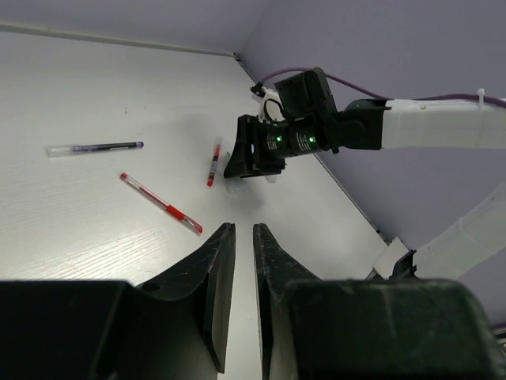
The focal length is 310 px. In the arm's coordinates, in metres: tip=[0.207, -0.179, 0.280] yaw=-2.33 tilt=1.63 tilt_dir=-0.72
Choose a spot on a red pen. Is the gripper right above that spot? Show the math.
Red pen: at (185, 219)
Where the gripper would land: (111, 363)
Offset right in the picture ≈ 0.048 m
Offset up in the picture ≈ 0.207 m
Picture right, in the arm's axes = (cos(yaw), sin(yaw)) = (cos(-2.33), sin(-2.33)) = (-0.688, -0.725)
Picture up, in the arm's axes = (-sin(yaw), cos(yaw)) = (0.725, -0.688)
Move = offset right × picture right + offset up × picture up = 0.048 × (-0.688, -0.725) + 0.207 × (0.725, -0.688) = (0.117, -0.177) m
Target = tip + move = (0.207, -0.179) + (0.117, -0.177) = (0.324, -0.356) m
Length of the move = √(0.117² + (-0.177)²) = 0.212 m
Lined up (within 0.02 m)? 0.212 ≥ 0.02, so no
